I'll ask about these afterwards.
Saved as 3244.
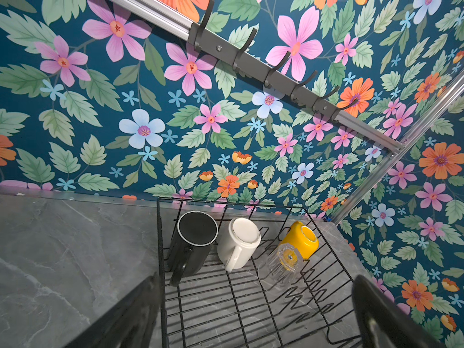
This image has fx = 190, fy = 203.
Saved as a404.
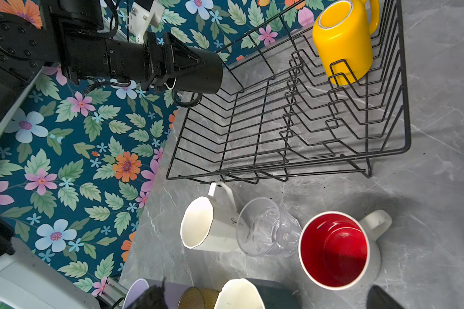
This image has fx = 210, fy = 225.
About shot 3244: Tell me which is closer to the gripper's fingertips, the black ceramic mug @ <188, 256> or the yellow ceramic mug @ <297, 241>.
the black ceramic mug

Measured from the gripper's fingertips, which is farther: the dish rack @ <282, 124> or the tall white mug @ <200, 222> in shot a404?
the dish rack

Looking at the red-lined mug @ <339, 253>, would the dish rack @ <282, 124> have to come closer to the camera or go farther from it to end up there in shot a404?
closer

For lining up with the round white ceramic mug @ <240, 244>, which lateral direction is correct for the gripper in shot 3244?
left

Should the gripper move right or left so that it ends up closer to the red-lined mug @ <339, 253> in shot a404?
right

